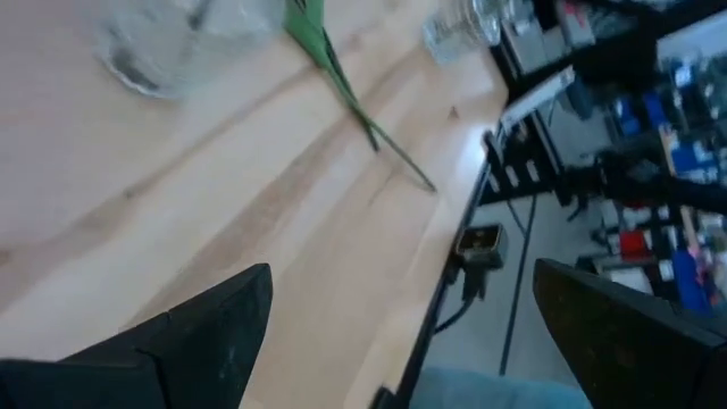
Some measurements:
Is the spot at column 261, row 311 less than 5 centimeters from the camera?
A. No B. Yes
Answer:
A
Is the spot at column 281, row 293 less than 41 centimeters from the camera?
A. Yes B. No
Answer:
A
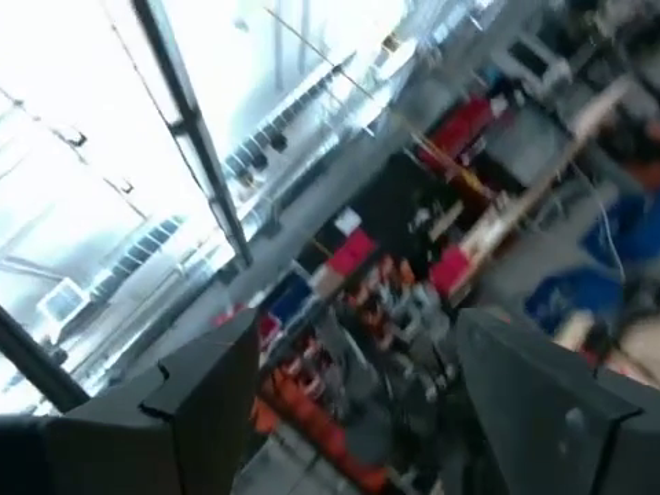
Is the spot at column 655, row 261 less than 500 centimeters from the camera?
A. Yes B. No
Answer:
A
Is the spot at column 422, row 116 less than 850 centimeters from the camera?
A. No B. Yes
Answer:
B
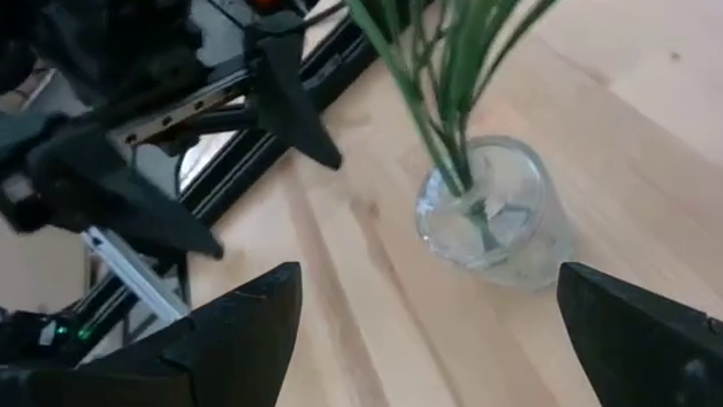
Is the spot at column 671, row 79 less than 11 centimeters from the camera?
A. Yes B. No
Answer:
B
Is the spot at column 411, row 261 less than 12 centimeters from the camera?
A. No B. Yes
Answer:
A
